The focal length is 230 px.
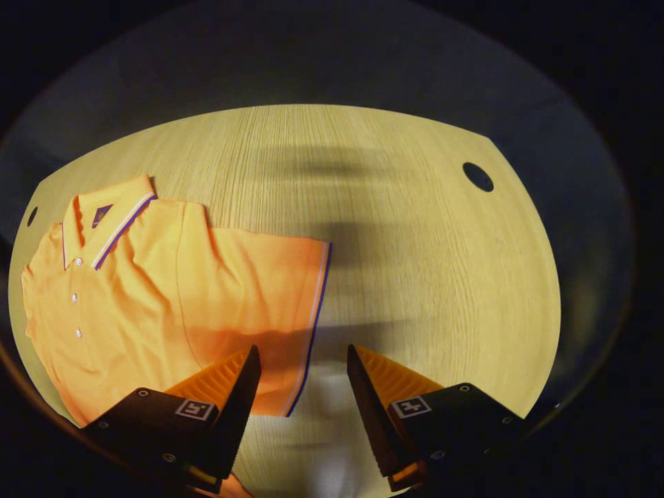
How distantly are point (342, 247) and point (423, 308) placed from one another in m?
0.086

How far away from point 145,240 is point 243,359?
0.145m

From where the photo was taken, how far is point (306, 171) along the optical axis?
200mm

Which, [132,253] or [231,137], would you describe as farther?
[231,137]

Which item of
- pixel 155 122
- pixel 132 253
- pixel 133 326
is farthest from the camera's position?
pixel 155 122

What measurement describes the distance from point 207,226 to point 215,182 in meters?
0.058

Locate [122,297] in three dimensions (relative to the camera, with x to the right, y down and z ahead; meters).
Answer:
(-0.174, 0.047, 0.121)

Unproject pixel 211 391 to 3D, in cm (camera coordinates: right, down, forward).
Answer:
(-5.5, 7.9, 7.5)

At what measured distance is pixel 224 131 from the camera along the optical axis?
0.217 m

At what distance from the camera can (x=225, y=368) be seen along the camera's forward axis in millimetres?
100

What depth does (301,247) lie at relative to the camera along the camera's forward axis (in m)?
0.168

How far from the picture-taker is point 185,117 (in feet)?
0.760

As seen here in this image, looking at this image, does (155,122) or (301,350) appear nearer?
(301,350)

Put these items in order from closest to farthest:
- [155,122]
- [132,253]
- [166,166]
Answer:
[132,253] < [166,166] < [155,122]

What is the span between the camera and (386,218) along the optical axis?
0.189m

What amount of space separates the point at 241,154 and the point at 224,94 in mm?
142

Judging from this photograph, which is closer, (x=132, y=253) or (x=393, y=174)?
(x=132, y=253)

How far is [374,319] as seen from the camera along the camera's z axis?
0.503ft

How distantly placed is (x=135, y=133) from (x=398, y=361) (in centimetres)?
49.2

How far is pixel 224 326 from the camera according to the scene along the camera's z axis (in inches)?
5.32

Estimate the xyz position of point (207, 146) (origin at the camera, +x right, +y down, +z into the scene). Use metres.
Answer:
(-0.138, -0.138, 0.203)

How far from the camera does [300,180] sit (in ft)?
0.638

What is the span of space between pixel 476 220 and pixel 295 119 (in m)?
0.255
